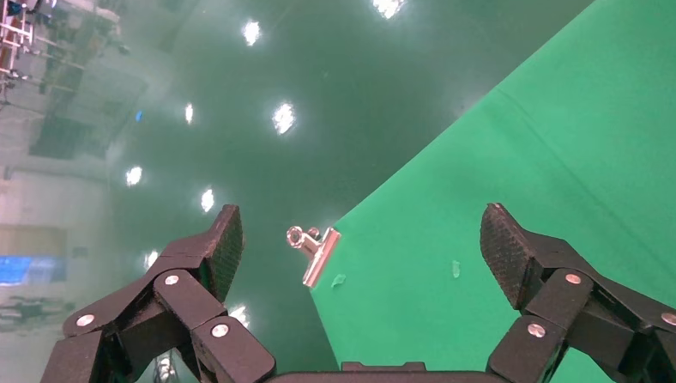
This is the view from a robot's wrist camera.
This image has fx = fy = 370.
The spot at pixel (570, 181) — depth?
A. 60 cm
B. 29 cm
B.
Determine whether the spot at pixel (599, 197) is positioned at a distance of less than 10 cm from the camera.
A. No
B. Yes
A.
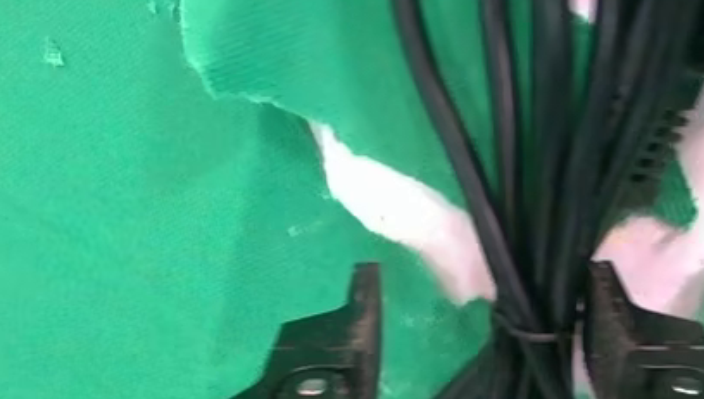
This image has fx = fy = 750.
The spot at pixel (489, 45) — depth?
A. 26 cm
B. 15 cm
B.
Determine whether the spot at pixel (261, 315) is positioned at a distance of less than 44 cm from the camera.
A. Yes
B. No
A.
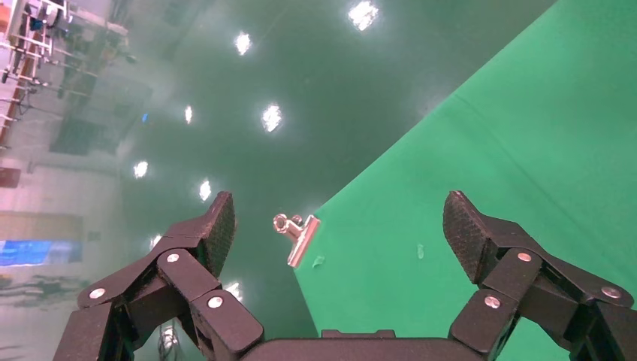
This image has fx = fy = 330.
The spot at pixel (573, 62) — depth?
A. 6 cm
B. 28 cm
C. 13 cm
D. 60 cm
B.
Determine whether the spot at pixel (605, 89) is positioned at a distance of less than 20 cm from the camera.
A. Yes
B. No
B.
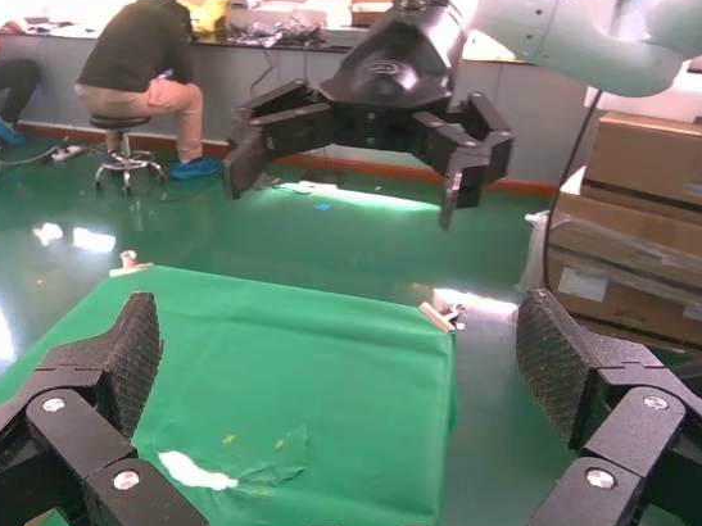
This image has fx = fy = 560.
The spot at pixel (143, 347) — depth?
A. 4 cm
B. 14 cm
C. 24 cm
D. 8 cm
B.
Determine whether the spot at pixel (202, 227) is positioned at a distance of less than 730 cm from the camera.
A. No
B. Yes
B.
